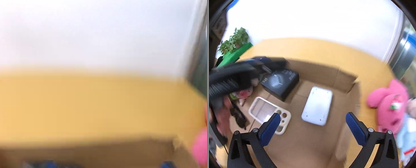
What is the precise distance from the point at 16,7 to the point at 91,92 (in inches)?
16.30

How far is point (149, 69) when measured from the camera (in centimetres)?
76.5

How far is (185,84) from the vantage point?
839 mm

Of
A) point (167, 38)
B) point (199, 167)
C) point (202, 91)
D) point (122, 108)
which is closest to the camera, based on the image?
point (199, 167)

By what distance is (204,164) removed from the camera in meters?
0.329

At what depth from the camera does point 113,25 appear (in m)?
0.637

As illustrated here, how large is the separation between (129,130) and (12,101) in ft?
1.183

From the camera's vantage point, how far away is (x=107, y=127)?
0.438 meters

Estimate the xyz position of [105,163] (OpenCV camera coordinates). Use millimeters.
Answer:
(4, 137, 281)

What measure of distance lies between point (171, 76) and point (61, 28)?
1.810ft

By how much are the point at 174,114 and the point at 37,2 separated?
0.613m

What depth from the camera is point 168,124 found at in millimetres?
491

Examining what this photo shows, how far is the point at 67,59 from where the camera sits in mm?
657

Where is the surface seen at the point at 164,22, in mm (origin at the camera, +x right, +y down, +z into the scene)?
(251, -267, 673)

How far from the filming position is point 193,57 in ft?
2.555

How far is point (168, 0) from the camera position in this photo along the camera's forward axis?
630 millimetres

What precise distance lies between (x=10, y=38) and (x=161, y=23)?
1.946ft

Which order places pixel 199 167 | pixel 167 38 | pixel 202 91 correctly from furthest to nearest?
pixel 202 91, pixel 167 38, pixel 199 167

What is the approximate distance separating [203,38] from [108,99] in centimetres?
56.5

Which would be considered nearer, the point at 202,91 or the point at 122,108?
the point at 122,108

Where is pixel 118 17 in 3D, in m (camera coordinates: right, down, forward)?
(0.055, -0.255, 0.628)

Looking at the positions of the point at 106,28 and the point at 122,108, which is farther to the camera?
the point at 106,28

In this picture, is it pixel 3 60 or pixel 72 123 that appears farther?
pixel 3 60
